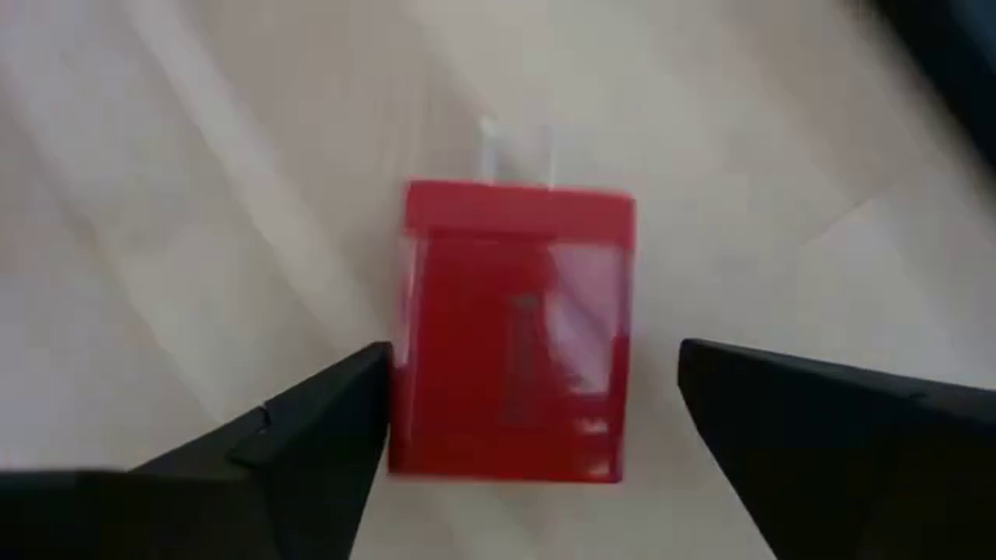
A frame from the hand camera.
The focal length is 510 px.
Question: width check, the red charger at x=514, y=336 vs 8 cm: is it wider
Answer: Nope

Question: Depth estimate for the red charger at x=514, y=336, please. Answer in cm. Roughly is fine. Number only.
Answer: 9

